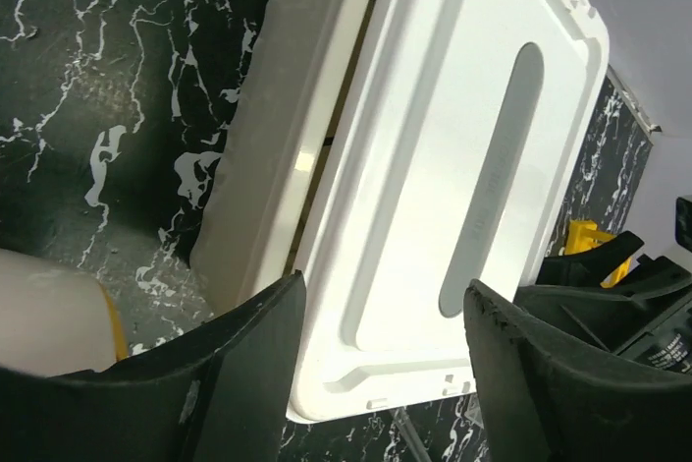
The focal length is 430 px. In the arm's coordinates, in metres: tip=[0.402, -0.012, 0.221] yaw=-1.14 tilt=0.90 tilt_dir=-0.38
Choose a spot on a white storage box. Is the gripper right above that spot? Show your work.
White storage box: at (480, 71)
Going straight down, the gripper lands at: (308, 247)
Gap right in the image ≈ 0.110 m
Gap up in the image ≈ 0.075 m
Image right, in the arm's axes = (cos(yaw), sin(yaw)) = (cos(-1.14), sin(-1.14)) = (0.418, -0.909)
Image up, in the arm's axes = (-sin(yaw), cos(yaw)) = (0.909, 0.418)
Move = gap right · image right + gap up · image up = 0.110 · (0.418, -0.909) + 0.075 · (0.909, 0.418) = (0.114, -0.069) m
Goal = tip + move = (0.402, -0.012) + (0.114, -0.069) = (0.516, -0.081) m
Length of the move = √(0.114² + (-0.069)²) = 0.133 m
Lined up (within 0.02 m)? 0.133 ≥ 0.02, so no
